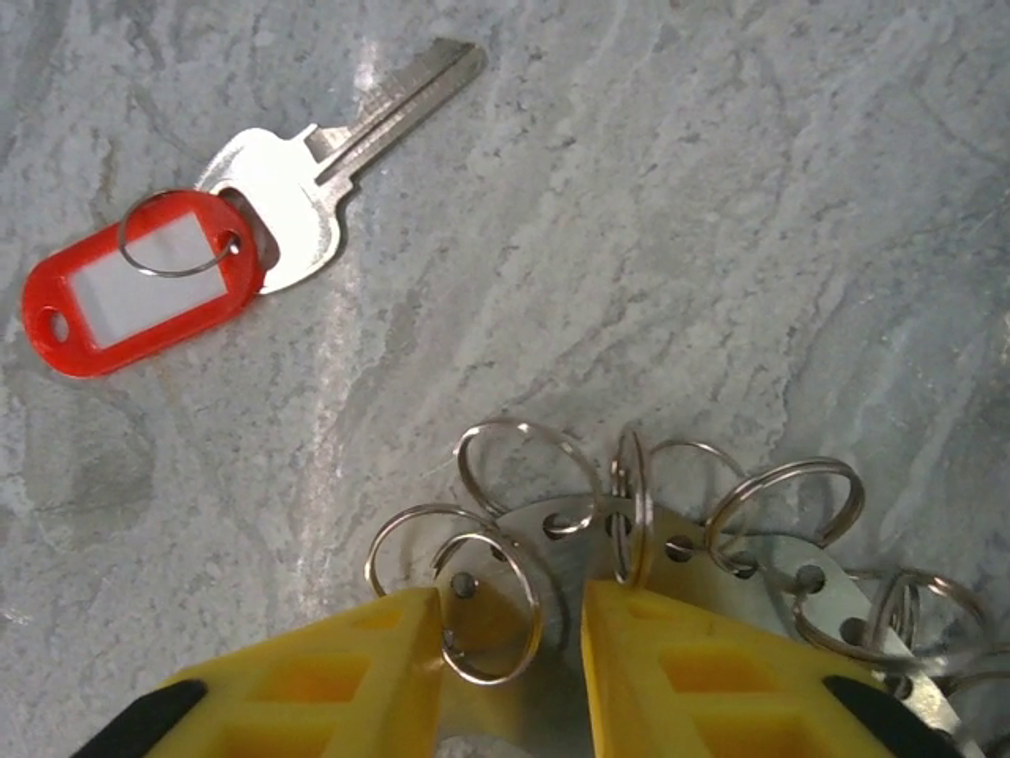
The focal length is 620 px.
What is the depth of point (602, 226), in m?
0.09
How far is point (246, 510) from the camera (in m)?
0.11
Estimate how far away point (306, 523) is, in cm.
10.7
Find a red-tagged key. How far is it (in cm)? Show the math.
Position in the image: (100, 307)
Edges: (110, 226), (170, 344)
Span in pixels = sqrt((170 - 110)^2 + (344 - 226)^2) = 132 px
Actual span: about 2.2 cm
Depth = focal length * actual span / span in pixels = 620 * 2.2 / 132 = 10.3 cm
